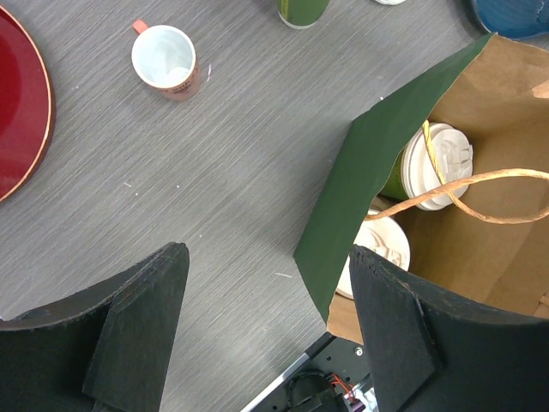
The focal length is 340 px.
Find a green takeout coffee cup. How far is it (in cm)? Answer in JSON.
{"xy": [300, 15], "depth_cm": 41.7}
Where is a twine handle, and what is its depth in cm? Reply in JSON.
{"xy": [449, 188], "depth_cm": 21.5}
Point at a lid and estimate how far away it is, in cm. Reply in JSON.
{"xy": [382, 235], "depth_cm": 31.8}
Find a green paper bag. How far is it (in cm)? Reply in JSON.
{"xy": [489, 90], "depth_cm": 25.4}
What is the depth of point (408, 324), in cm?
8.5
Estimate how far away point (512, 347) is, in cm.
4.9
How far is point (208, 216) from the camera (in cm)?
45.8
